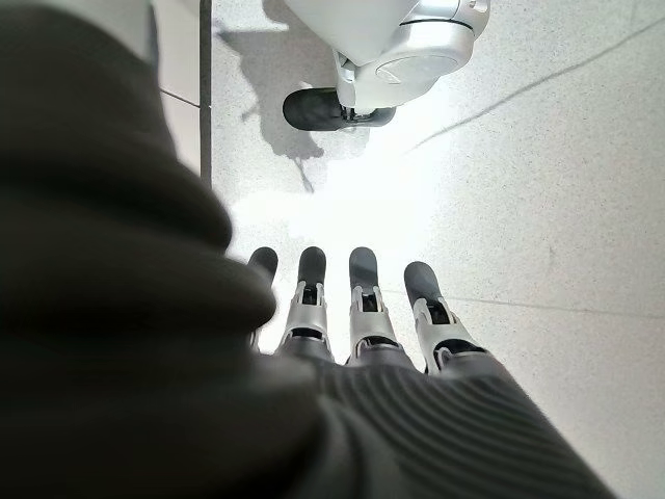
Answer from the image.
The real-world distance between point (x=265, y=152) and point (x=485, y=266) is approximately 441 mm.
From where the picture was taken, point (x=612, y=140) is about 485 mm away.
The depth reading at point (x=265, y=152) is 552 mm.
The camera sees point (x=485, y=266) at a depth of 549 mm.
